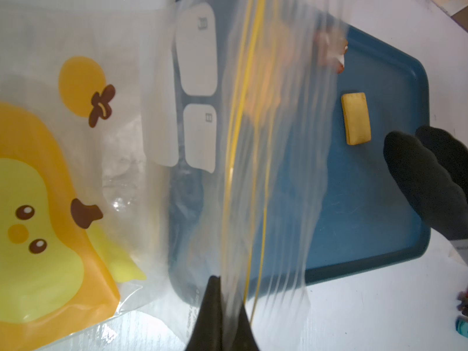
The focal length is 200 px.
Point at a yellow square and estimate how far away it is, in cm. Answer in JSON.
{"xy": [355, 106], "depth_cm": 22.5}
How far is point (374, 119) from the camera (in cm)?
25.4
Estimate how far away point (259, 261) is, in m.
0.186
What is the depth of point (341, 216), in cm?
22.6
